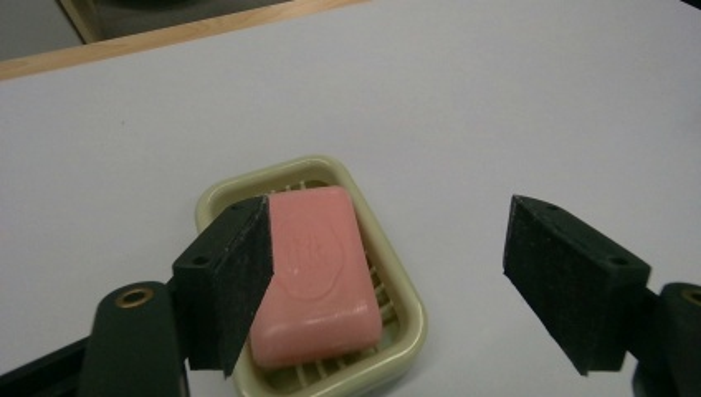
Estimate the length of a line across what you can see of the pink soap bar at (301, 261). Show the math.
Physical size ≈ 7.9 cm
Edge pixels: (287, 193), (321, 358)
Apparent size = √((321 - 287)² + (358 - 193)²) = 168 px
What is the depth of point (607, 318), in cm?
6.7
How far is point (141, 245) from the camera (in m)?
0.205
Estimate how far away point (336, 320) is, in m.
0.144
